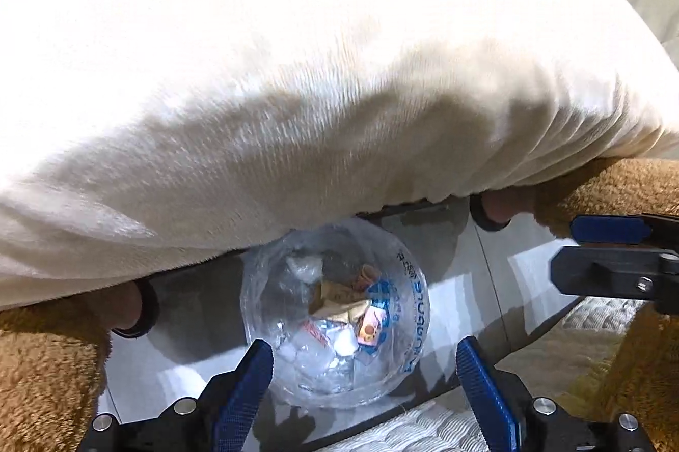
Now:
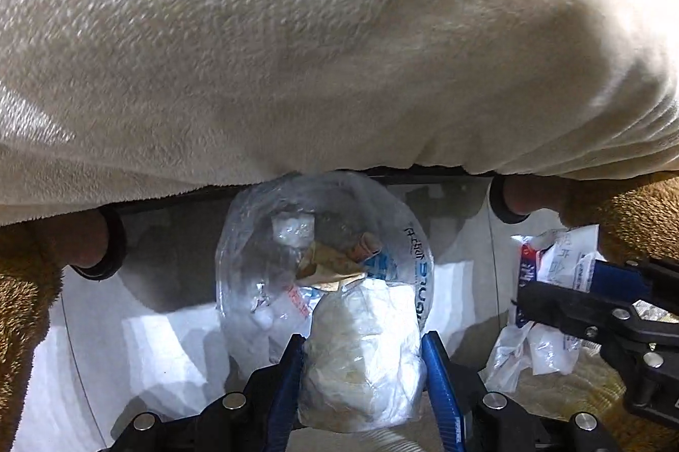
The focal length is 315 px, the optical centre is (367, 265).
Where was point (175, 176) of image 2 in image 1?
[216, 245]
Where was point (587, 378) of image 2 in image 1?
[588, 356]
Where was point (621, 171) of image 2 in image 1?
[566, 167]
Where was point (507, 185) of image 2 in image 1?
[484, 200]
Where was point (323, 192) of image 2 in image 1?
[321, 236]
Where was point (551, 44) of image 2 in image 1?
[436, 122]
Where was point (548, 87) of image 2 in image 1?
[450, 142]
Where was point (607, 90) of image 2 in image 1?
[497, 128]
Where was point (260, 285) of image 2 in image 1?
[280, 324]
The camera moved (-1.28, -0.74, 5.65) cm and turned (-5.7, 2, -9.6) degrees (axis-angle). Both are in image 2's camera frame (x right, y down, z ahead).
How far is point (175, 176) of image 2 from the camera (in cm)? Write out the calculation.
In image 1: (216, 245)
Lens distortion: too large to triangulate
Depth ≈ 10.1 cm
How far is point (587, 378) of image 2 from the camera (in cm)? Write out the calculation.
In image 1: (588, 356)
Lens distortion: too large to triangulate
Depth ≈ 34.4 cm
